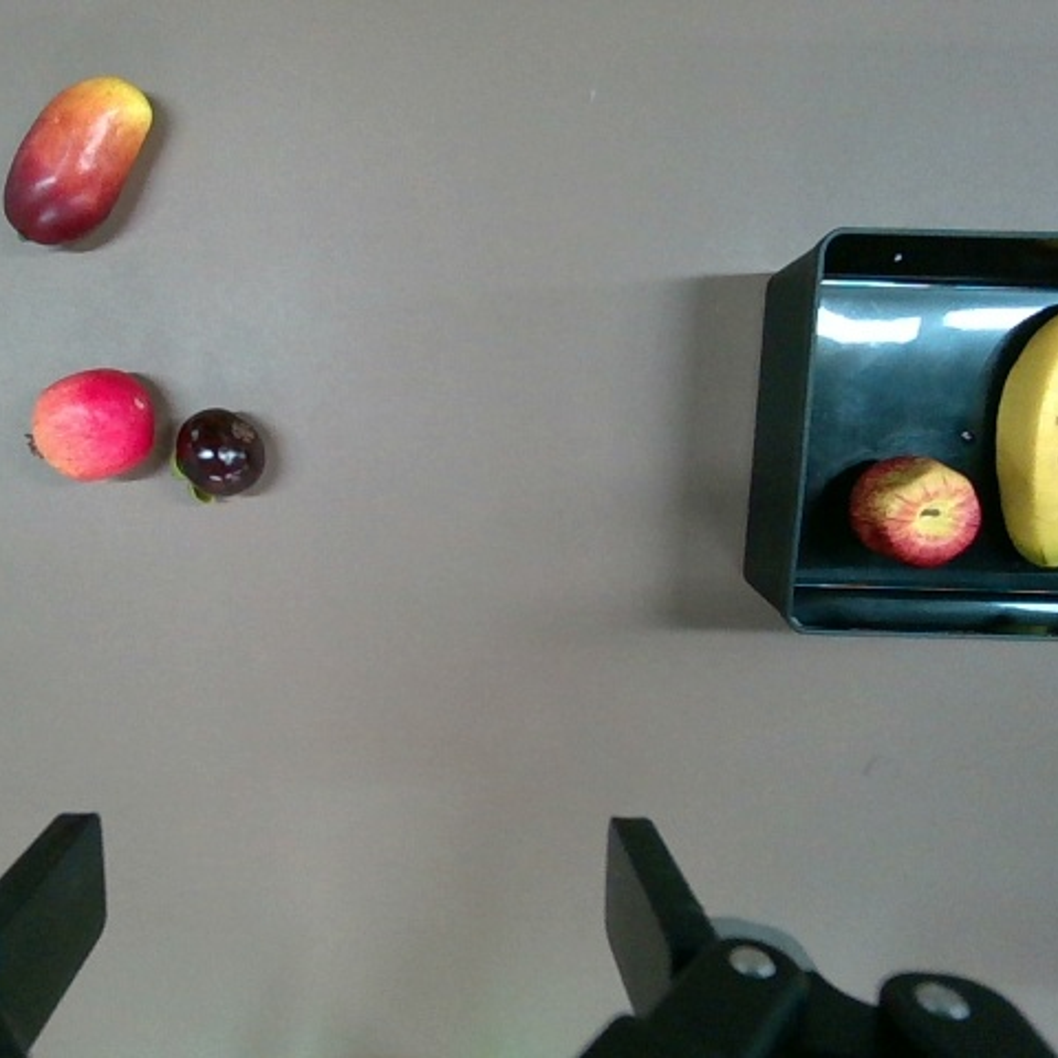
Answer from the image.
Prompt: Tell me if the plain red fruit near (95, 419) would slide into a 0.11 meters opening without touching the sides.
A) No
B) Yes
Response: B)

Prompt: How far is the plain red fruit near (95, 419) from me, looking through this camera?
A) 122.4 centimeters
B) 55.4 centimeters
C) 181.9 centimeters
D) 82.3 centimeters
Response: B)

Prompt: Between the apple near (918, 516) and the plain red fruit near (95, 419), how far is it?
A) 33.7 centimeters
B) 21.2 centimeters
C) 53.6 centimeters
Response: C)

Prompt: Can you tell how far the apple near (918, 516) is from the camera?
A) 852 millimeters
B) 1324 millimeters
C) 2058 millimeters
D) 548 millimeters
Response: D)

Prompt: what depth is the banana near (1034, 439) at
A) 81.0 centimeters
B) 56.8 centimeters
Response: B)

